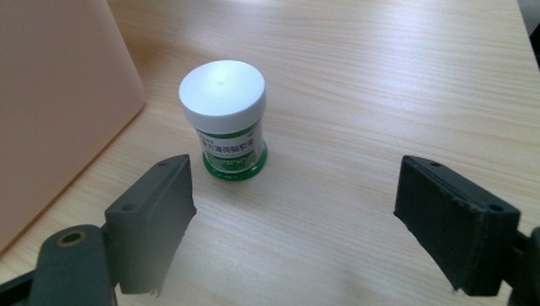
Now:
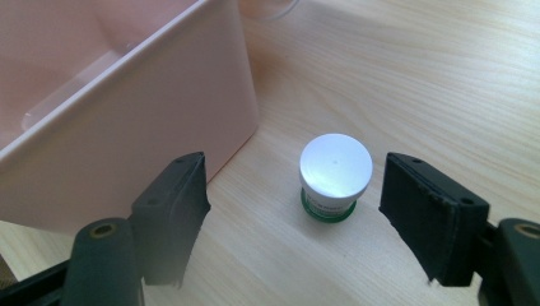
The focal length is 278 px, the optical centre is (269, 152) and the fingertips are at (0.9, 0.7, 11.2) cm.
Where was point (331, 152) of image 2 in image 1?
[215, 76]
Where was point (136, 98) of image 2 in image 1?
out of view
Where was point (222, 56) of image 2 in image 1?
out of view
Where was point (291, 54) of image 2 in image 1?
[178, 38]
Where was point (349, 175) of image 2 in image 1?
[238, 92]
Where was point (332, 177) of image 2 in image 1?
[218, 98]
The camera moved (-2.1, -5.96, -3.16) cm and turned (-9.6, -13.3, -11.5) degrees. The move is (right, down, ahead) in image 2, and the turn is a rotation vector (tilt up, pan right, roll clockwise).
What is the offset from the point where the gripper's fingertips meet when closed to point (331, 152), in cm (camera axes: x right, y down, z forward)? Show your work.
Match in image 1: (215, 76)
Lens distortion: small
Corrected for the turn = (215, 76) rotated by (9.6, 13.3, 11.5) degrees = (300, 21)
Disparity in y = 21 - 152 = -131 px
Pixels from centre = 21 - 152 = -131 px
Depth = (focal length * move down - pixels from centre * move ahead) / disparity = (278 * (-5.96) - (-131) * (-3.16)) / (-131) = (-1656.88 - 413.96) / (-131) = -2070.84 / (-131) = 15.8 cm
Right of the camera = (x - centre x) * depth / focal length = (331 - 269) * 15.8 / 278 = 3.5 cm
Down from the camera = (y - centre y) * depth / focal length = (152 - 152) * 15.8 / 278 = 0.0 cm
From the fingertips = (right, down, depth) - fingertips = (3.5, 0.0, 15.8) - (0.9, 0.7, 11.2) = (2.6, -0.7, 4.6) cm
Would closing now pinch that exact spot? no
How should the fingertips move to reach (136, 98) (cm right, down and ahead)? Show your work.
Match in image 1: out of view, so can't triangulate
Depth by eye: about 11.8 cm
Right of the camera = (x - centre x) * depth / focal length = (136 - 269) * 11.8 / 278 = -5.6 cm
Down from the camera = (y - centre y) * depth / focal length = (98 - 152) * 11.8 / 278 = -2.3 cm
From the fingertips = (right, down, depth) - fingertips = (-5.6, -2.3, 11.8) - (0.9, 0.7, 11.2) = (-6.5, -3.0, 0.6) cm
Would closing now pinch that exact spot? no
